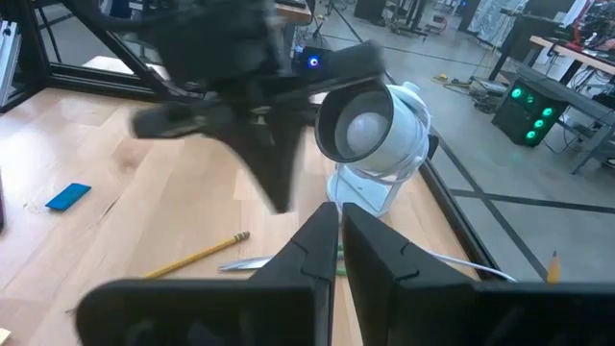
Input: I'm trying to figure out if the blades at x=245, y=261 or pixel x=269, y=91 is closer to the camera. Which?
Output: The nearer one is pixel x=269, y=91.
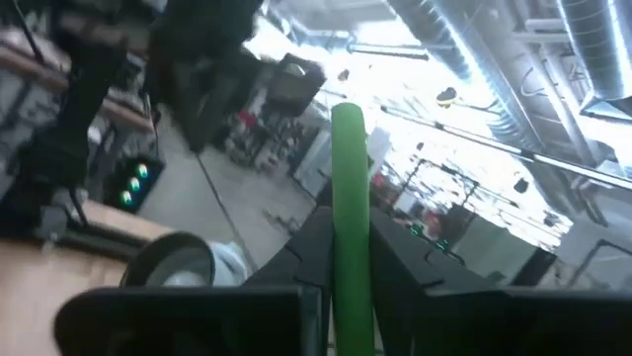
Input: I'm trying to figure out if the green-handled scissors at x=348, y=198 or pixel x=622, y=127 is closer to the camera. Which?
Output: The nearer one is the green-handled scissors at x=348, y=198.
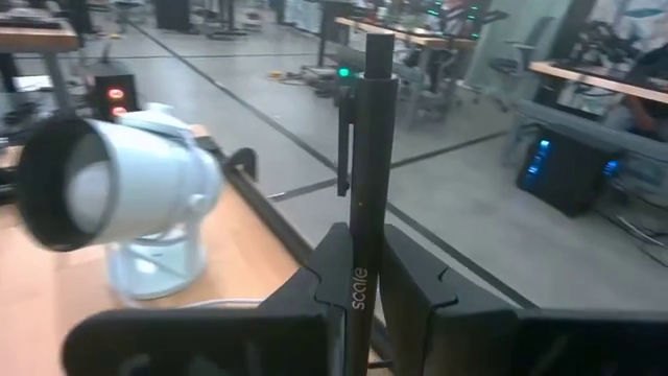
Input: I'm trying to figure out if the black pen at x=375, y=125 or pixel x=604, y=37 is closer to the camera. Which?
Output: The nearer one is the black pen at x=375, y=125.
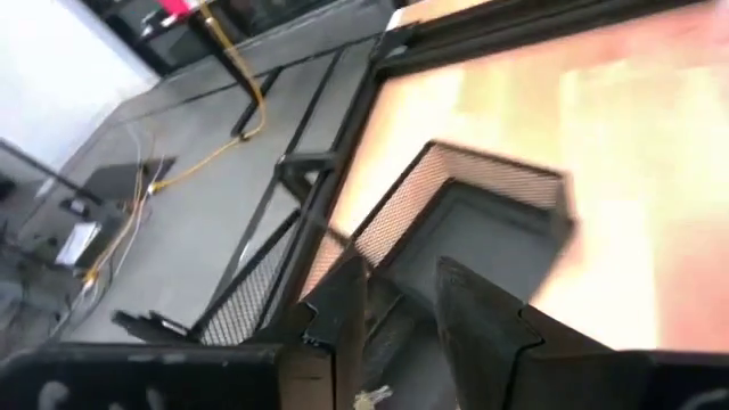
Input: I'm trying to figure out if the organizer at x=478, y=216 or pixel x=530, y=73 is closer to the camera. Which?
Output: The nearer one is the organizer at x=478, y=216.
